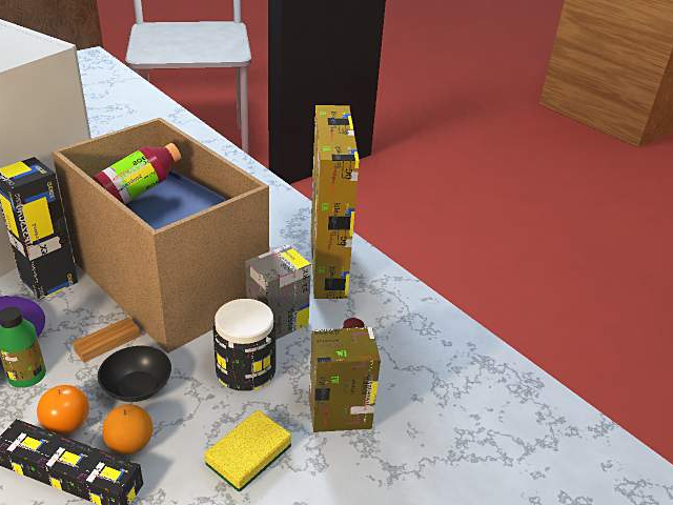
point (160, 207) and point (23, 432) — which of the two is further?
point (160, 207)

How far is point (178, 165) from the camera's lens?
121.6cm

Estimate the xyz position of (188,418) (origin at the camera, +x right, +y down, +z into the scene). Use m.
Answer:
(-0.204, 0.229, 0.963)

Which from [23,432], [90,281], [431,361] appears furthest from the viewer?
[90,281]

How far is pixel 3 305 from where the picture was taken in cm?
110.7

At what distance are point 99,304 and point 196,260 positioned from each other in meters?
0.240

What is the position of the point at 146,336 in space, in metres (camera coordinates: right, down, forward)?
(-0.297, 0.131, 1.088)

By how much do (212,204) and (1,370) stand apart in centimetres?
39.8

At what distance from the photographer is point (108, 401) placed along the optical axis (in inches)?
38.51

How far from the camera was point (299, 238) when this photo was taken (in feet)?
4.342

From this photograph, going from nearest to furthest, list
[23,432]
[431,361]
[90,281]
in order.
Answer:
[23,432]
[431,361]
[90,281]

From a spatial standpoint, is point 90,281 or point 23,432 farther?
point 90,281

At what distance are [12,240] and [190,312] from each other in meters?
0.330

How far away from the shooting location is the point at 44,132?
1.151m

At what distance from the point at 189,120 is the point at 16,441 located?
1.003 metres

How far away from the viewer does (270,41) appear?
7.768ft

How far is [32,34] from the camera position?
117.7cm

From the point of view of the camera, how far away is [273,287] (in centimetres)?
103.2

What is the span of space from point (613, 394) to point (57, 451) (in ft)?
4.958

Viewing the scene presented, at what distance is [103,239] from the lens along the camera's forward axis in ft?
3.532

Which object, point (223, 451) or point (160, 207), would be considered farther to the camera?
point (160, 207)

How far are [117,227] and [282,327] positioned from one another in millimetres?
292

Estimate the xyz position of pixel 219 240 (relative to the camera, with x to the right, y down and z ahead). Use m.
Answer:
(-0.172, -0.018, 1.024)
